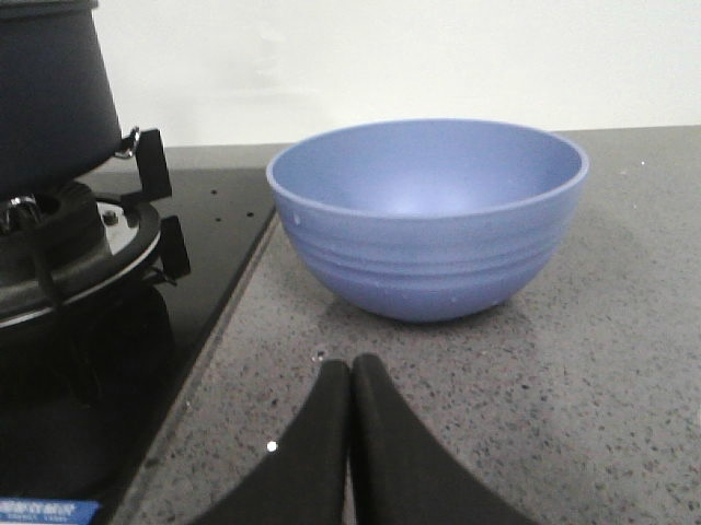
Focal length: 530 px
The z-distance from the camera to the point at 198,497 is 182 millimetres.
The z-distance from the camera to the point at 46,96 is 263 millimetres.
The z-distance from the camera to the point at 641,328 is 250 millimetres.
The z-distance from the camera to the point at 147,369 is 237 millimetres.
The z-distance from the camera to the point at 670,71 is 541 millimetres.
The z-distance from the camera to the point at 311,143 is 305 millimetres.
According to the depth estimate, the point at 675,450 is 188 millimetres from the camera.
